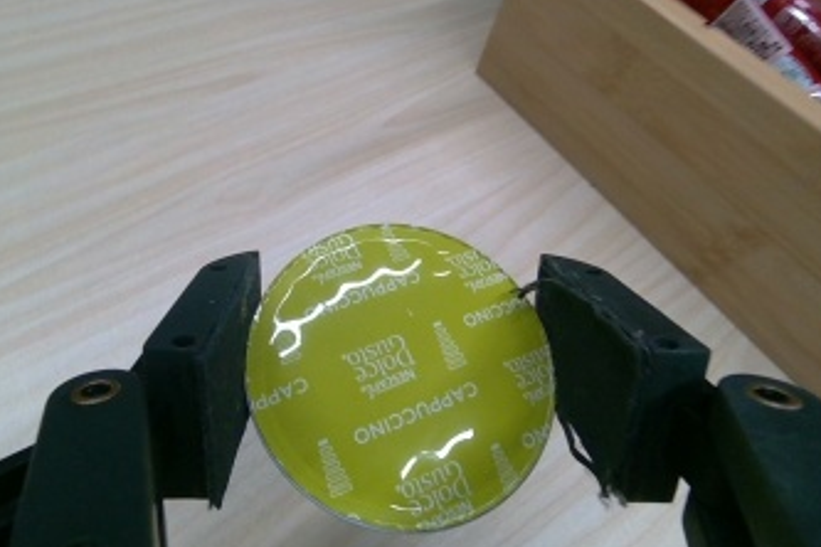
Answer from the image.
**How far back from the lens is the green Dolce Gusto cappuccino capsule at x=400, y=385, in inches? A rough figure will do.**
3

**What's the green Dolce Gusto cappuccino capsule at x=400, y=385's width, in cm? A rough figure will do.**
5

